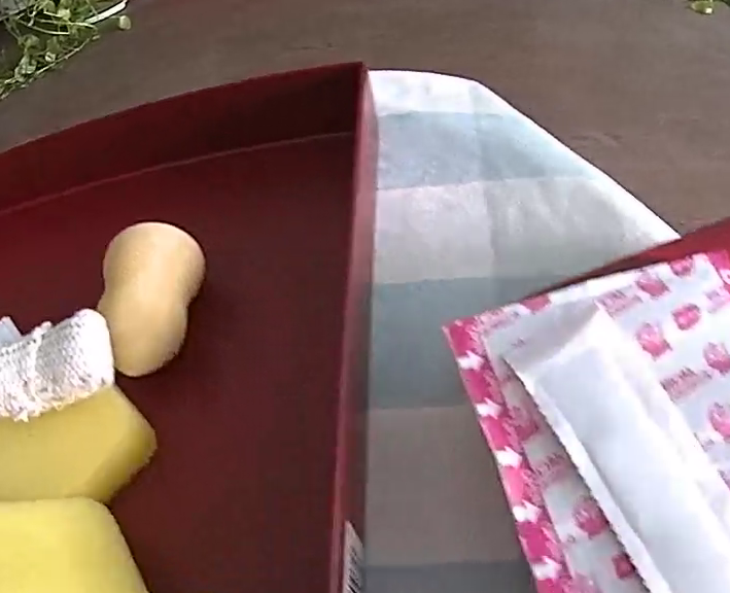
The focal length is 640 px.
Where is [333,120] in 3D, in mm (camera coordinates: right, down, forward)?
(-16, -84, 291)

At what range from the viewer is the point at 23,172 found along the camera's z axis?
1.017ft

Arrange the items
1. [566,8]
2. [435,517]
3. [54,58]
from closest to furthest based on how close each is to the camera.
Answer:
[435,517]
[566,8]
[54,58]

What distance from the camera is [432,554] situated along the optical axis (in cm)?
17.4

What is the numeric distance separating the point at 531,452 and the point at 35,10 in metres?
1.846

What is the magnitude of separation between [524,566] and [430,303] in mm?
101

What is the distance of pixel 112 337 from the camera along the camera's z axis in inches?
8.37

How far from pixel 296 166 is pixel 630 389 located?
19.4 centimetres

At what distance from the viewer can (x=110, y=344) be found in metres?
0.198

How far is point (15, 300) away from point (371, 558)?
21.9 cm

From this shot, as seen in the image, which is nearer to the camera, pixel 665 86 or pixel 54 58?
pixel 665 86

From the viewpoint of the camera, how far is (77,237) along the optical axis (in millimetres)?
296

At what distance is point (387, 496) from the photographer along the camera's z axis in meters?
0.188

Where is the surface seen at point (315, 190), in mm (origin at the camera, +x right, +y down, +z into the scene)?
(-22, -47, 276)

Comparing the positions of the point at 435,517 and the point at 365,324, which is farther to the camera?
the point at 365,324

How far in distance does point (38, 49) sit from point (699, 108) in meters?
1.657

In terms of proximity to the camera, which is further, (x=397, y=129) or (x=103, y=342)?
(x=397, y=129)

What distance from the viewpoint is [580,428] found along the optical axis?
0.457 feet

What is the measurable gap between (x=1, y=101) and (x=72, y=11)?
0.313 metres

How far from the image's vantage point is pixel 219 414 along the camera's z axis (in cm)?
21.5

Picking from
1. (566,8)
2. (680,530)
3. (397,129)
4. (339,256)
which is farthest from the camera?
(566,8)

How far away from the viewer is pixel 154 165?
0.312m

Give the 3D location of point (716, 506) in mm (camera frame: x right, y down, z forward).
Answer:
(80, 44, 122)
